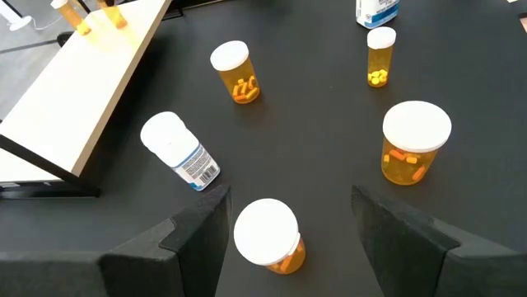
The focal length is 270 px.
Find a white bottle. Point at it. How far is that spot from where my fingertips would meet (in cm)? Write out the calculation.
Where the fingertips would meet: pixel (290, 198), depth ≈ 11.0 cm
White bottle: pixel (170, 141), depth ≈ 23.8 cm
Ahead = object depth - fingertip depth = 23.8 - 11.0 = 12.8 cm
Right of the fingertips ≈ -9.5 cm
Down from the fingertips ≈ -2.8 cm
Total distance = √(ahead² + right² + down²) = √(12.8² + (-9.5)² + (-2.8)²) = 16.2 cm
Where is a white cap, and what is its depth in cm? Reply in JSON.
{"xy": [417, 124], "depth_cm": 19.8}
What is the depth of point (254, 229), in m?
0.19
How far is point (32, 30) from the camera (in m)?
3.14
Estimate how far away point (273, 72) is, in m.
0.37
